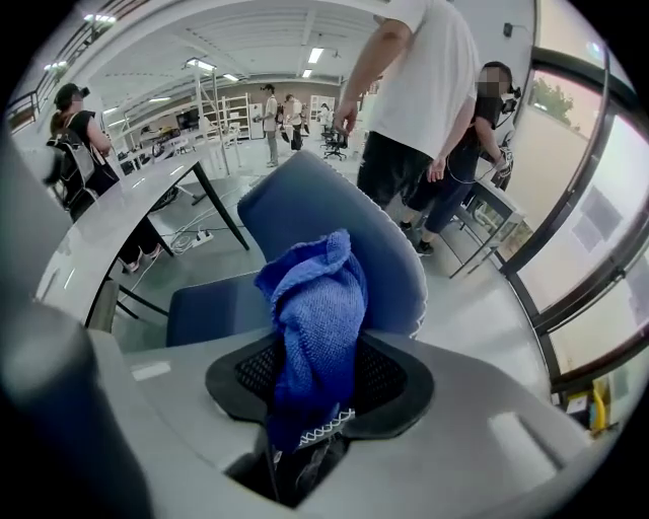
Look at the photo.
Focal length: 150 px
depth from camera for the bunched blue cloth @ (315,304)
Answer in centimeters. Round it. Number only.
8

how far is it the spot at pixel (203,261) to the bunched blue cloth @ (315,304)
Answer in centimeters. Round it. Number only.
129

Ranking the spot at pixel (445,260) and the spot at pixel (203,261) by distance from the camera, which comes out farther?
spot at pixel (445,260)

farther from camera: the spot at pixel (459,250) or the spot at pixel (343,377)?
spot at pixel (459,250)

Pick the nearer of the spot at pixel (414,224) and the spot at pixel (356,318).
spot at pixel (356,318)

